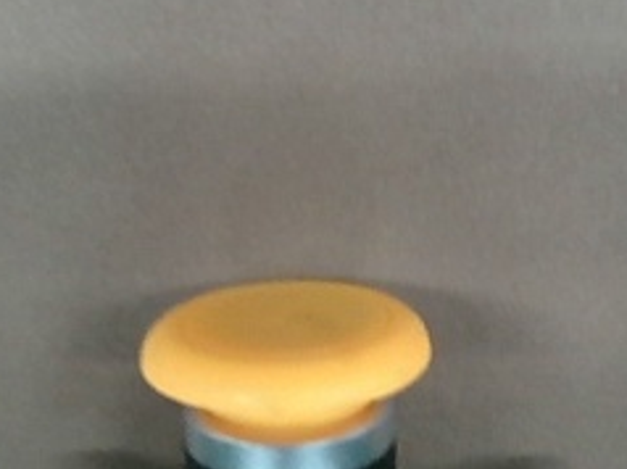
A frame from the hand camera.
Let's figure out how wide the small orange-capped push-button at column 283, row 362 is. 3.7 centimetres
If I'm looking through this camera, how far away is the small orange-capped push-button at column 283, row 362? 12.8 centimetres
